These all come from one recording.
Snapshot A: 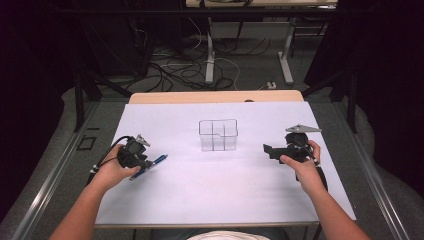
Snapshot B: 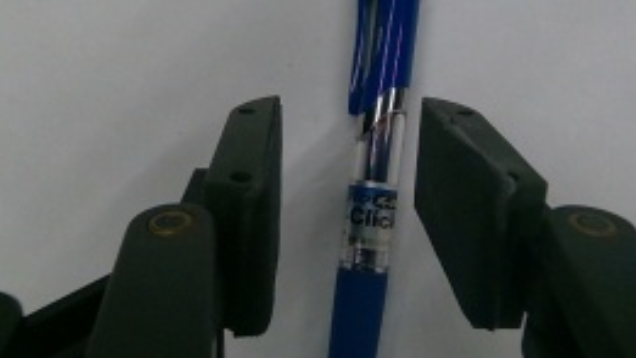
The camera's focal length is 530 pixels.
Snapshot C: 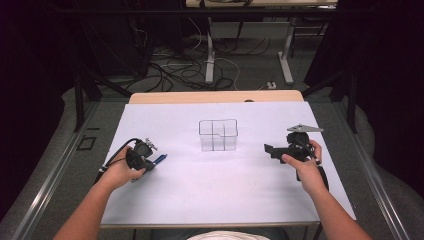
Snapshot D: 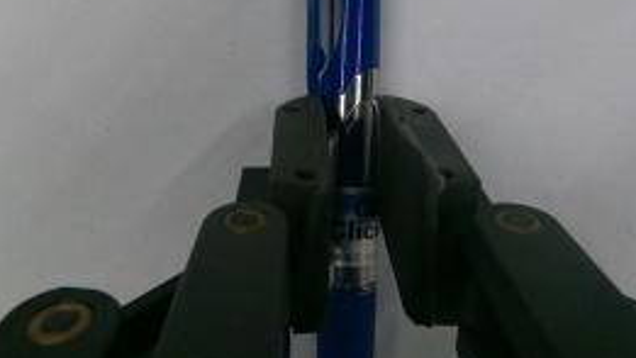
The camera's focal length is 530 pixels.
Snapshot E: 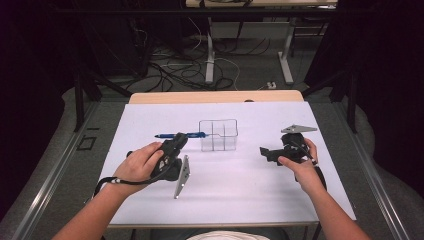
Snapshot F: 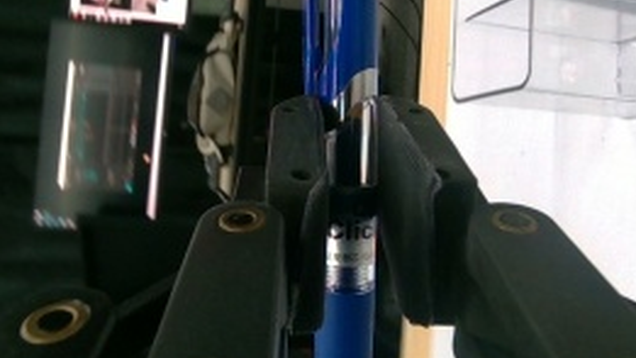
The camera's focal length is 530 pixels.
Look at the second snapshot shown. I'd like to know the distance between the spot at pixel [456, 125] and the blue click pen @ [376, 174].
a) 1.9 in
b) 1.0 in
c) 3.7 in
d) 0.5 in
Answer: b
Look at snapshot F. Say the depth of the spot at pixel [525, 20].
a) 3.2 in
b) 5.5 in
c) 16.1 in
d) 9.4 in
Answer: d
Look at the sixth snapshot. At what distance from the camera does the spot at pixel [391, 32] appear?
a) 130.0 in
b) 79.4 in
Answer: b
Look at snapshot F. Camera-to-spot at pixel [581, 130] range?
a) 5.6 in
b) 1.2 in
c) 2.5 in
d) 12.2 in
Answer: d
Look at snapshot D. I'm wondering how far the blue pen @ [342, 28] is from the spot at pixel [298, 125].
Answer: 0.8 in
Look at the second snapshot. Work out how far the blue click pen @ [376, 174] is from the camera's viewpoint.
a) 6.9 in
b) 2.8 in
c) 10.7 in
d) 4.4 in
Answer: d
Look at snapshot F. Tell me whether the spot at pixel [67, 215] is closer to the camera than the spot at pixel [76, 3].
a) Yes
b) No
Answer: b
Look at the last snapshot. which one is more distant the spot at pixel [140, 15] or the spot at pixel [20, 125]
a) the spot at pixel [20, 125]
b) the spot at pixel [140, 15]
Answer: a
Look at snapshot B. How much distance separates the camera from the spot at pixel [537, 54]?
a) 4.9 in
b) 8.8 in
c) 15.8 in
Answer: a
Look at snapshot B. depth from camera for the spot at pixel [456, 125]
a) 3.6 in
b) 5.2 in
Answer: a
